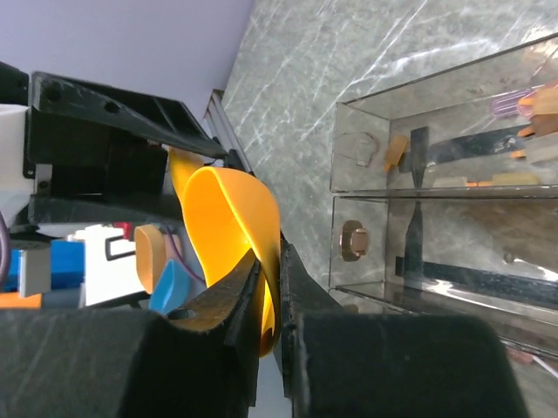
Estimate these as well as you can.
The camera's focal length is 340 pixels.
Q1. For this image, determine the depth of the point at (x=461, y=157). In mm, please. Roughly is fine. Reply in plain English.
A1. 268 millimetres.

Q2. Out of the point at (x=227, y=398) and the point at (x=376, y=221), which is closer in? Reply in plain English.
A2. The point at (x=227, y=398) is closer.

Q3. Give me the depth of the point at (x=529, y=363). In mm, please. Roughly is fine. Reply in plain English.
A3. Depth: 222 millimetres.

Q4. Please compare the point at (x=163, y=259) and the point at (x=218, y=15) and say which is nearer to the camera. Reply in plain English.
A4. Pretty sure it's the point at (x=218, y=15).

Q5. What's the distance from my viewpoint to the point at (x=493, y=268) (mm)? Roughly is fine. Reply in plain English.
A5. It's about 245 millimetres away.

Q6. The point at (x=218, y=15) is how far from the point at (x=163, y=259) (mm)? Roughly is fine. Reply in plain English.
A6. The distance is about 569 millimetres.

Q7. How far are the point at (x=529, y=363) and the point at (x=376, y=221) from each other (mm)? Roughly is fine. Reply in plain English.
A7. Looks like 151 millimetres.

